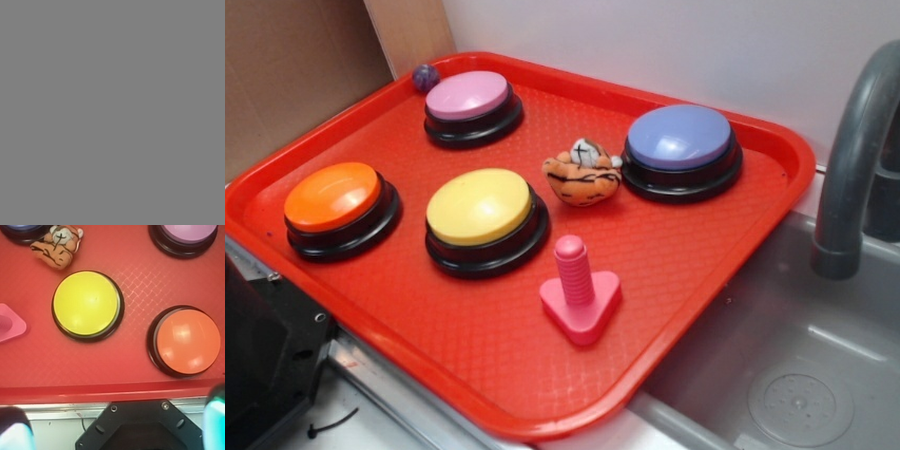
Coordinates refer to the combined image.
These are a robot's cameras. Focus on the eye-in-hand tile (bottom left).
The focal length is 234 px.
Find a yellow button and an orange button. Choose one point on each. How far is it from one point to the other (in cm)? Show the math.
Yellow button: at (87, 304), depth ≈ 25.9 cm
Orange button: at (187, 340), depth ≈ 25.8 cm
Offset in the image plane ≈ 11.8 cm
Depth offset = 25.9 - 25.8 = 0.1 cm
Distance = √(offset in the image plane² + depth offset²) = √(11.8² + 0.1²) = 11.8 cm
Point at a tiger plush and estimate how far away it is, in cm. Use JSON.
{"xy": [57, 244], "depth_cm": 27.3}
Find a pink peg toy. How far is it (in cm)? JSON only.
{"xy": [1, 322], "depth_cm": 26.0}
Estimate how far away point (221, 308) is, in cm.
29.7
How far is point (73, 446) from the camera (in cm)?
28.4
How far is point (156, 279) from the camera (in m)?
0.298
